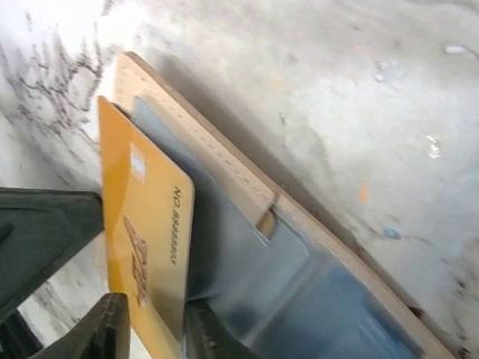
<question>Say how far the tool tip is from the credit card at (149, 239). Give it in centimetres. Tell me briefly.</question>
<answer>Approximately 2.2 cm.</answer>
